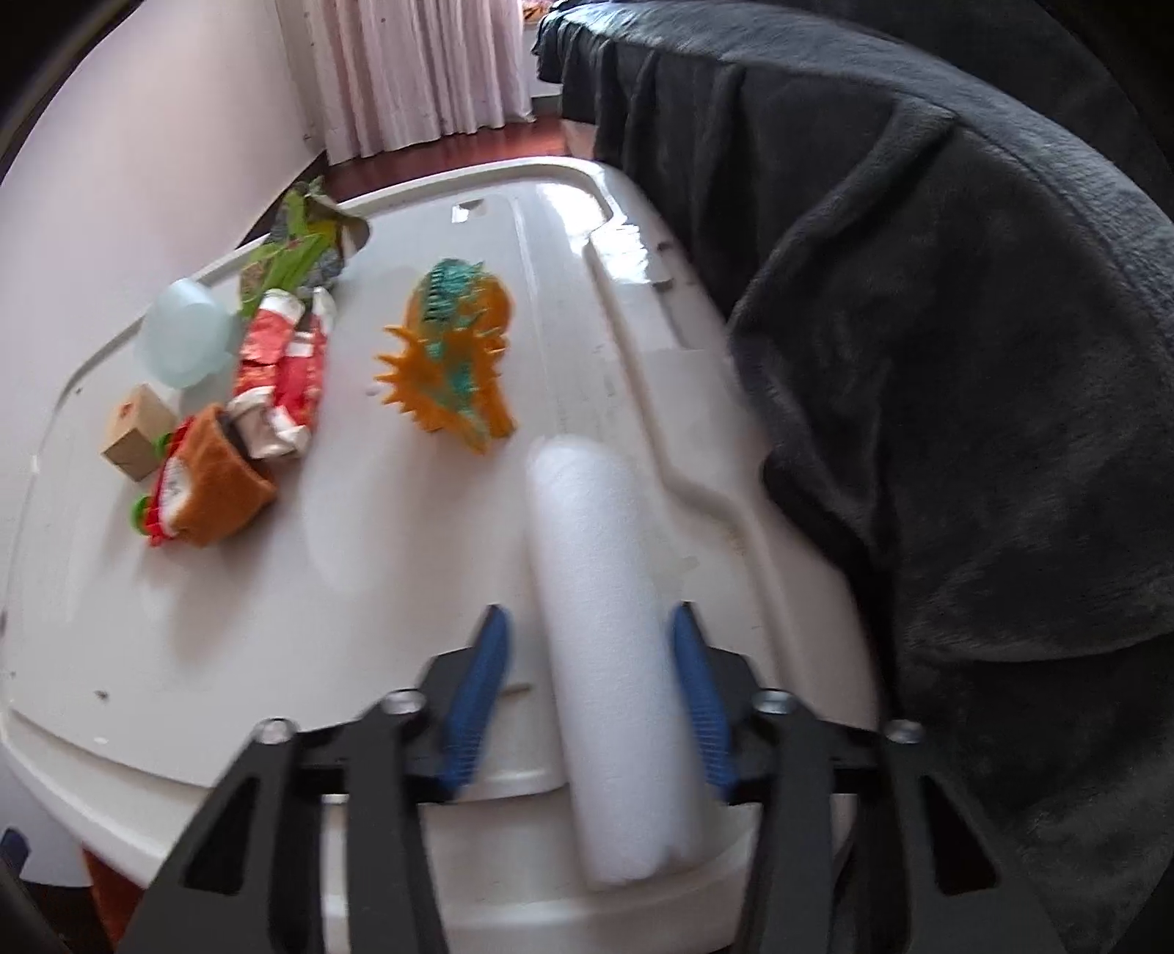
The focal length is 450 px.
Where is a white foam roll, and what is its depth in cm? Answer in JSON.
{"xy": [633, 773], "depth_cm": 9.0}
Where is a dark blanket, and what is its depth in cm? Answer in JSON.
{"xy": [943, 286], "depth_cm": 7.1}
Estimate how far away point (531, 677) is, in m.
0.120
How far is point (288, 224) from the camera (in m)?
0.181
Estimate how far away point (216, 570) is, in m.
0.136
